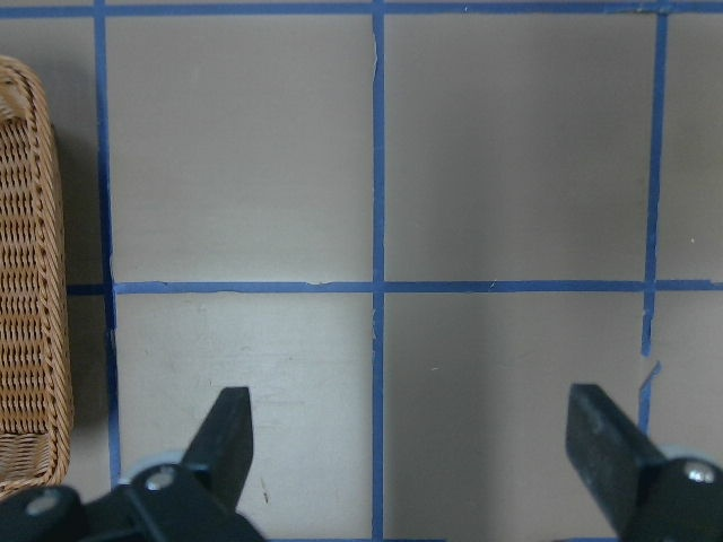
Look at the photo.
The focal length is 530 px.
Compared with the jaws, the wicker basket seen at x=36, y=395 is off to the left.
